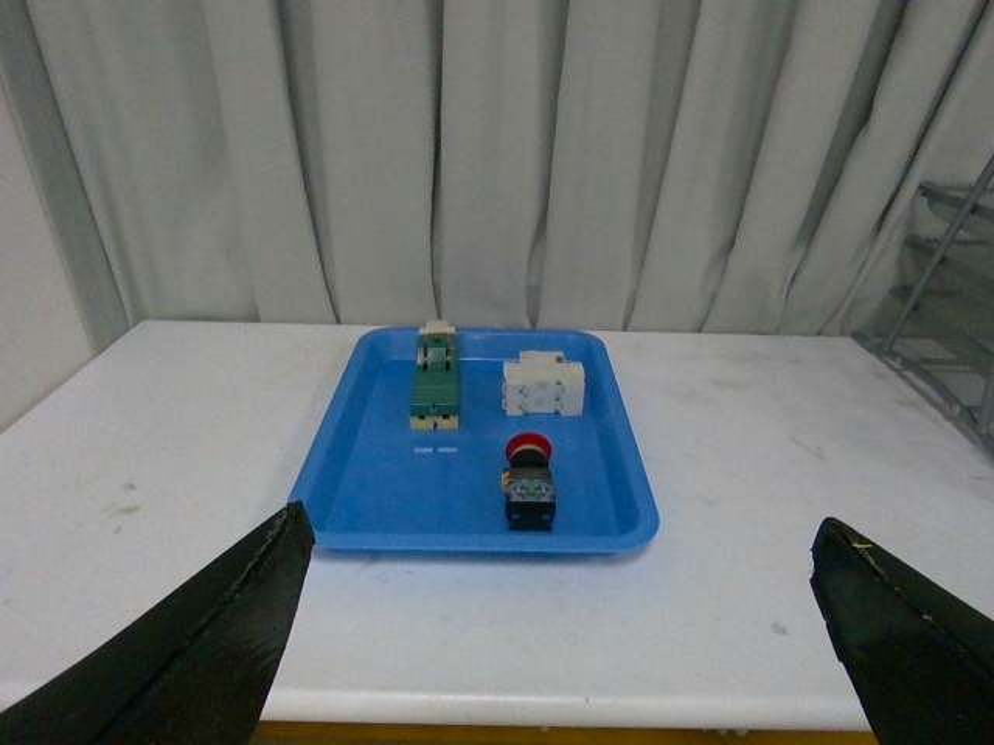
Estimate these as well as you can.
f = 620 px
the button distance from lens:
46.3 cm
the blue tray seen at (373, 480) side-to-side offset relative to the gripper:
left 10.9 cm
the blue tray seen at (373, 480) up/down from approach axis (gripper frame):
down 25.7 cm
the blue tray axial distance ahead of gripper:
32.5 cm
